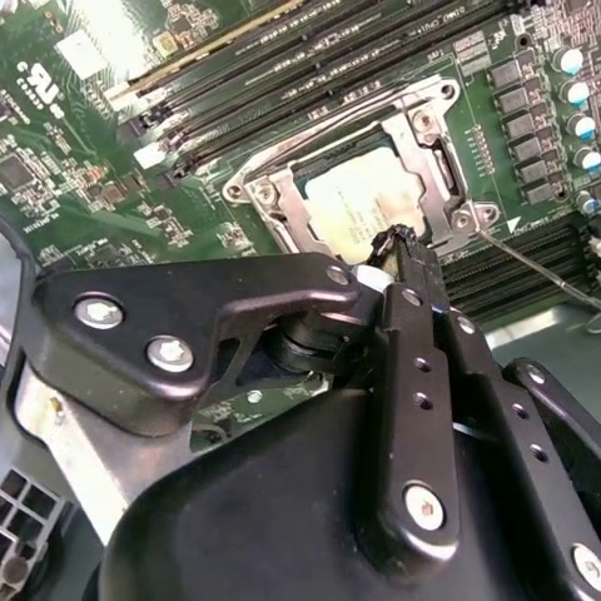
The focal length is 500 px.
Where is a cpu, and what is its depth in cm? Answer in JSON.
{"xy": [362, 200], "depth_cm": 20.4}
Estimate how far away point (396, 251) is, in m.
0.160
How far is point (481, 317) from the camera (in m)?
0.248
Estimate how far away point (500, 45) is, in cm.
18.4
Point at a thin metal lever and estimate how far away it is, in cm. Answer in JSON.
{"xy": [534, 268], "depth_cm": 23.2}
